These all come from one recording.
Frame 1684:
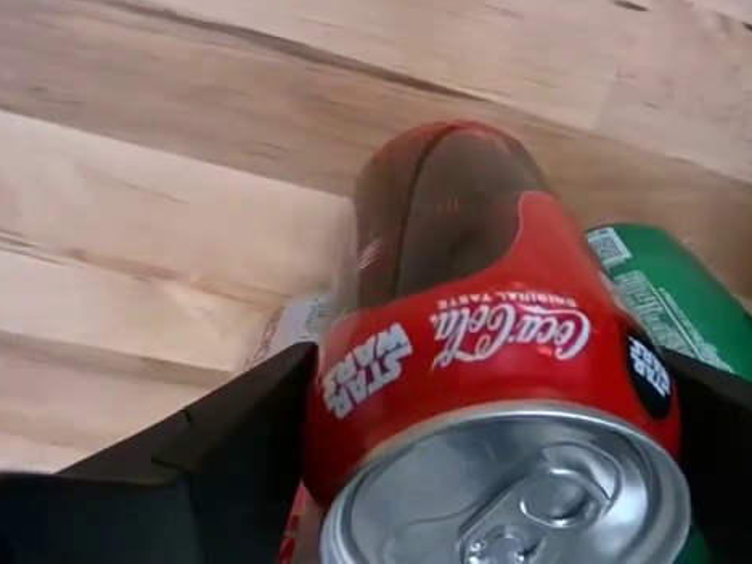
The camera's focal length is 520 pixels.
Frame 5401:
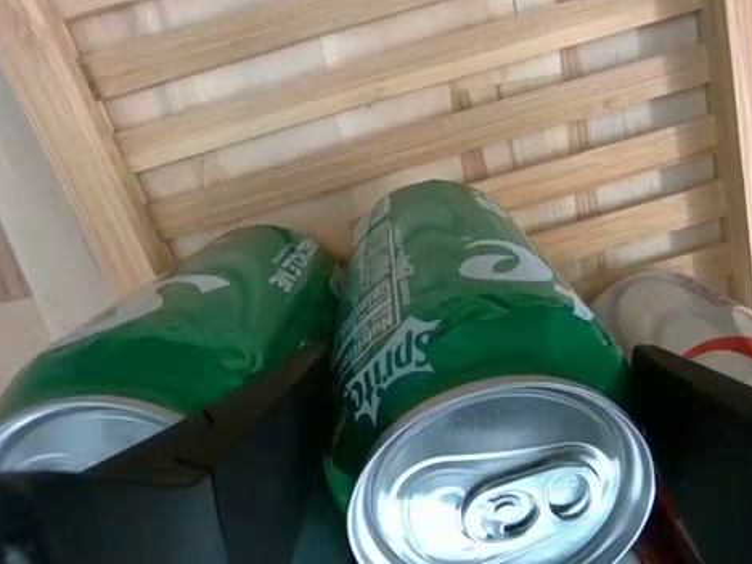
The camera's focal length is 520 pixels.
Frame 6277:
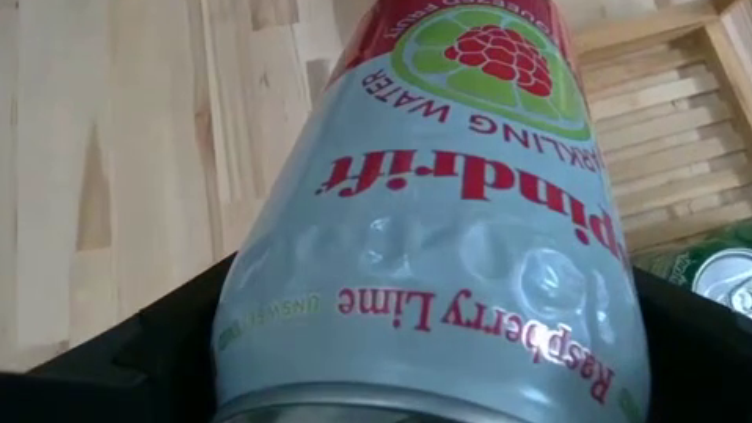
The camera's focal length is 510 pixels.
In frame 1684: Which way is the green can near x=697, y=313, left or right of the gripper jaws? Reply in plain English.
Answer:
For the green can near x=697, y=313, it's right.
